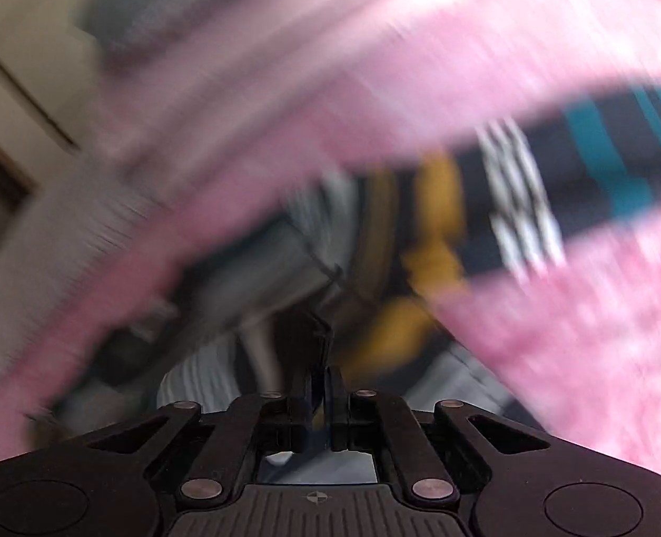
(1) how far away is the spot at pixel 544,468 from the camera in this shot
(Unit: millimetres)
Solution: Roughly 57 mm.
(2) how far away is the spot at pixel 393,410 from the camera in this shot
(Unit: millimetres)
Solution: Roughly 85 mm.
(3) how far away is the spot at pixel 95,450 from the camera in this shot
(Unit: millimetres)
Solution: Roughly 58 mm.
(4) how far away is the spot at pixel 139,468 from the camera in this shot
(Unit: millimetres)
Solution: Roughly 56 mm.
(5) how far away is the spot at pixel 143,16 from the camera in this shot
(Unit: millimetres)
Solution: Roughly 394 mm.
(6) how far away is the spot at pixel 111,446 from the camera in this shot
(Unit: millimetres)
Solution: Roughly 65 mm.
